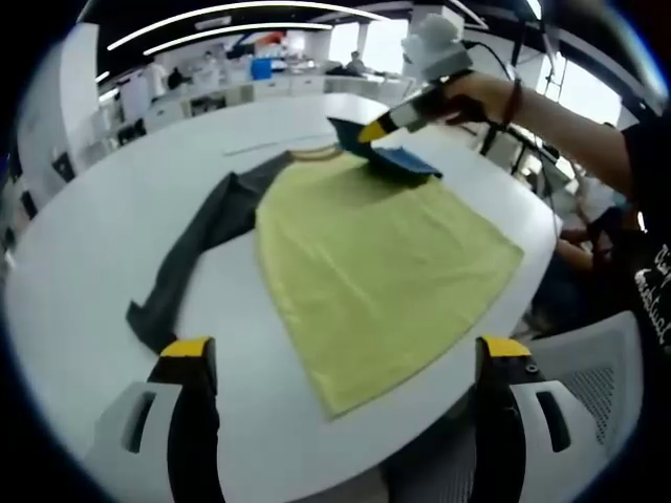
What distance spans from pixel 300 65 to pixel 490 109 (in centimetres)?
573.7

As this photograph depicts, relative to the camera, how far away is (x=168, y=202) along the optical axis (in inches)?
11.72

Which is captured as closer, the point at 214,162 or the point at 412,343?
the point at 412,343

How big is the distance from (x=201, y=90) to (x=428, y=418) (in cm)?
250.1

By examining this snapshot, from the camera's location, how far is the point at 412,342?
7.59 inches

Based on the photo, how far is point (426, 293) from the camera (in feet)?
0.757

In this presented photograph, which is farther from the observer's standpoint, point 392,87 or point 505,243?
point 392,87

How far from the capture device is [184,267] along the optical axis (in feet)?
0.699

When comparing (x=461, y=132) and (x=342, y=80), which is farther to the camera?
(x=461, y=132)

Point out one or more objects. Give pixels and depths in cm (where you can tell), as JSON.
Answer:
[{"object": "garment", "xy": [377, 262], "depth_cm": 25.4}, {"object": "blue sleeve", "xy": [393, 159]}, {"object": "brown collar", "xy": [317, 154], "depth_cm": 42.1}]

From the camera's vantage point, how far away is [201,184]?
336mm

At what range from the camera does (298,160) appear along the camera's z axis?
15.64 inches

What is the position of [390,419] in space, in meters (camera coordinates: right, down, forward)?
(0.039, 0.145, 0.142)

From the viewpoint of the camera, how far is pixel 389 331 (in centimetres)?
19.9

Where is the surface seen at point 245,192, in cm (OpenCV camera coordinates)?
(-15.4, -8.6, 31.9)

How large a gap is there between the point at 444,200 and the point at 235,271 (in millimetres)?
345

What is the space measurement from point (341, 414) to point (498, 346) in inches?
5.22

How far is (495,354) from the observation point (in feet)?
0.258
